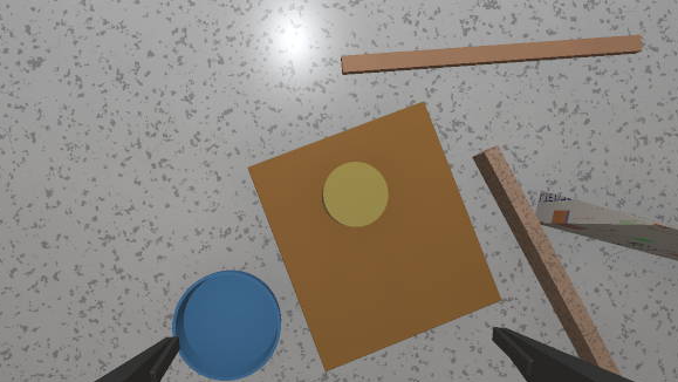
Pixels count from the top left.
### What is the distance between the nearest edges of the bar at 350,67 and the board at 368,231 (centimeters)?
2.7

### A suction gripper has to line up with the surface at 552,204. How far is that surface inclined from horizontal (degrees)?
90

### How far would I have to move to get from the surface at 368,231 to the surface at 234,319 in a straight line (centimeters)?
9.6

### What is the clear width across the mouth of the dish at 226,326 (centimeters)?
5.8

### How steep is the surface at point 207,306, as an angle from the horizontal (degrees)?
0

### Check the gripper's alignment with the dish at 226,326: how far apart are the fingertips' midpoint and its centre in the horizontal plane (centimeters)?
5.9

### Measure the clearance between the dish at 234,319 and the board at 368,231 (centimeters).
1.3

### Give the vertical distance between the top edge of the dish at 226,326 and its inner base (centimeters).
1.0

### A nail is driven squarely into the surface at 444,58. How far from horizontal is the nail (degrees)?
89

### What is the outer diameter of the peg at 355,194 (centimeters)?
3.5

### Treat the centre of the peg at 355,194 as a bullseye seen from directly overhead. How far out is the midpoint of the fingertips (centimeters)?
5.5

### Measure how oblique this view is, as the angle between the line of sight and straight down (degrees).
9

